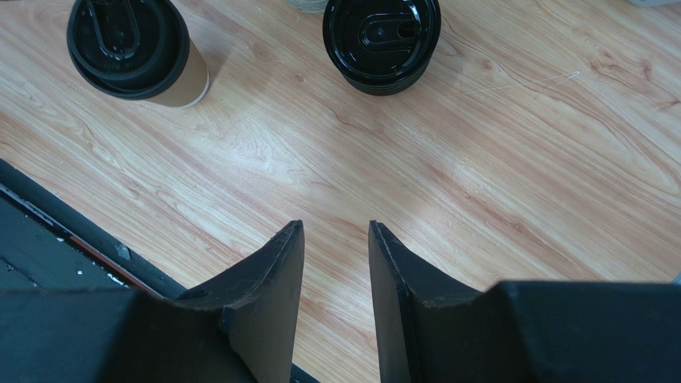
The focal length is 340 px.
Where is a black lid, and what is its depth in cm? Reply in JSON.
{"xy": [381, 32], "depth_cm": 27.7}
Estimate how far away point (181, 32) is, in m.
0.26
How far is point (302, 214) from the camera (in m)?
0.36
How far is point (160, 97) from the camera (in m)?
0.29
